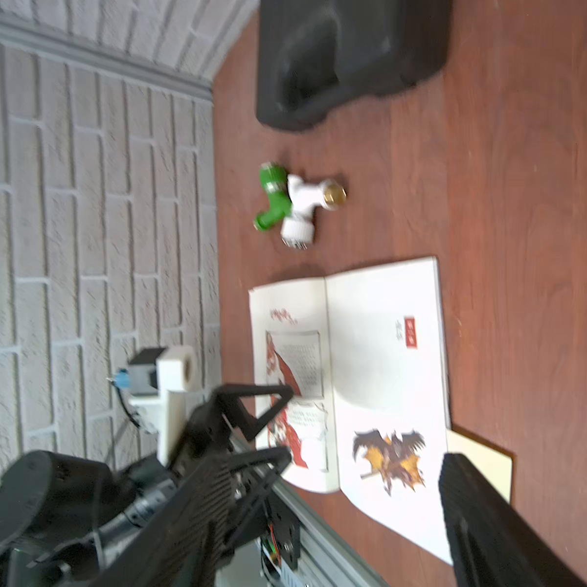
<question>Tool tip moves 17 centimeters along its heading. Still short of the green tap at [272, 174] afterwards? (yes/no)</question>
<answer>Yes.</answer>
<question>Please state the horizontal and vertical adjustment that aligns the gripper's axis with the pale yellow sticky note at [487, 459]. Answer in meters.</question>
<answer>Aligning the claw with the pale yellow sticky note at [487, 459] in the end effector's frame takes 0.110 meters to the right and 0.129 meters down.</answer>
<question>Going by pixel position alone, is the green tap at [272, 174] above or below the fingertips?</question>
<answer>In the picture, the green tap at [272, 174] is above the fingertips.</answer>
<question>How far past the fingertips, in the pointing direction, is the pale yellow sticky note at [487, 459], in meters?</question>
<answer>Measured along the approach axis, the fingertips are short of the pale yellow sticky note at [487, 459] by 0.105 meters.</answer>
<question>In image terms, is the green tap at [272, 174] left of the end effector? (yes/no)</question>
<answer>Yes.</answer>
